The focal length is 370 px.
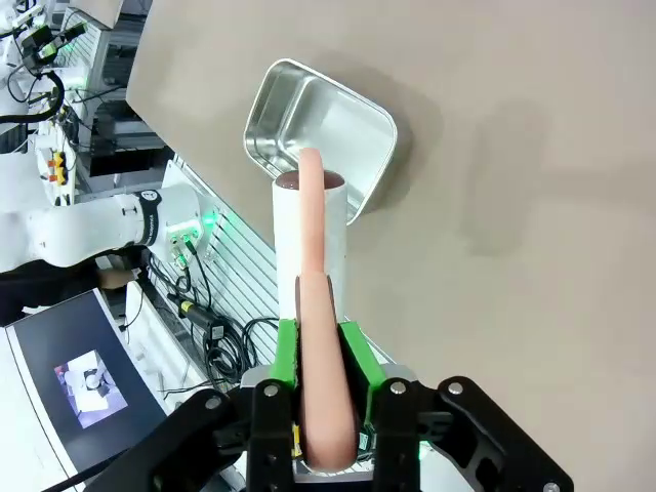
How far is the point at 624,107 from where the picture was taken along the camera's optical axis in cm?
23.2

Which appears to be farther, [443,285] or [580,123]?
[443,285]

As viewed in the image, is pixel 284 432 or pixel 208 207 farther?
pixel 208 207

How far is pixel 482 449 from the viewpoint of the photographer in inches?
3.36

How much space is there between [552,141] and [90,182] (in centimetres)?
230.4

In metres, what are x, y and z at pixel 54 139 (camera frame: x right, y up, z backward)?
(-1.557, 0.639, -1.635)

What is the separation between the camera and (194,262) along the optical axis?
0.857 meters

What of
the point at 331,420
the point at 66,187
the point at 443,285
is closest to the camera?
the point at 331,420

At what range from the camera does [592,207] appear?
271mm

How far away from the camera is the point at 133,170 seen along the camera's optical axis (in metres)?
2.130

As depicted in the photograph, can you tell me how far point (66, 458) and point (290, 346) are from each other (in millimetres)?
939

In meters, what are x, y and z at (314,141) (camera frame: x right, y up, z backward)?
(-0.018, 0.133, -0.435)

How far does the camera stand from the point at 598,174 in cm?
26.2

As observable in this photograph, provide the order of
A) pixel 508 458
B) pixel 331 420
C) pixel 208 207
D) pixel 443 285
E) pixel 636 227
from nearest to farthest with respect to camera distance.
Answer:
pixel 508 458, pixel 331 420, pixel 636 227, pixel 443 285, pixel 208 207

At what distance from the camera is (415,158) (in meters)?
0.366

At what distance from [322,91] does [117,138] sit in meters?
1.811

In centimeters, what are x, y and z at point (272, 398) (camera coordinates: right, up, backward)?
(-1.6, -4.1, -9.8)

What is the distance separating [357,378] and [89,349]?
1071 millimetres

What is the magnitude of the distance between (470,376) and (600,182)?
0.241 m

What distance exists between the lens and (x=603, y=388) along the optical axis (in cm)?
28.3

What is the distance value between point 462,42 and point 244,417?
0.364 metres

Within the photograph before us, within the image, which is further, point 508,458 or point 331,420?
point 331,420

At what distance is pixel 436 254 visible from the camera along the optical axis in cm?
37.3
